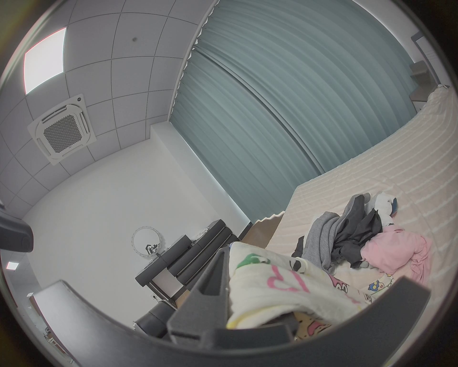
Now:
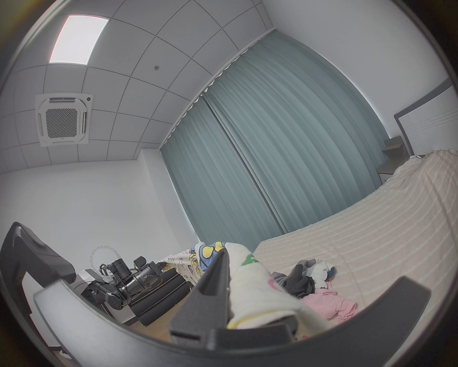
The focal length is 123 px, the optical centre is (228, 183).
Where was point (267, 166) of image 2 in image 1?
[288, 100]
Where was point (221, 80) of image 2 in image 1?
[209, 26]
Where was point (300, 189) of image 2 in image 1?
[332, 120]
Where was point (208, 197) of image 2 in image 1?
[231, 151]
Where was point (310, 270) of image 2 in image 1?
[372, 203]
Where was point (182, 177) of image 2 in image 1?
[199, 139]
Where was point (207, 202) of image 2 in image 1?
[231, 156]
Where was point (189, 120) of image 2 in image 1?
[189, 78]
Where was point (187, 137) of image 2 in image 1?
[192, 96]
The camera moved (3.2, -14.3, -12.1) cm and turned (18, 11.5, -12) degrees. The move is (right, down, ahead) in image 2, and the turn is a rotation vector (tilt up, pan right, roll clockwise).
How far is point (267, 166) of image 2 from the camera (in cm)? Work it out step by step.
Match in image 1: (288, 100)
Lens distortion: too large to triangulate
Depth by eye ≈ 148.0 cm
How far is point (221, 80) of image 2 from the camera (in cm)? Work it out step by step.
Match in image 1: (209, 26)
Lens distortion: too large to triangulate
Depth by eye ≈ 164.8 cm
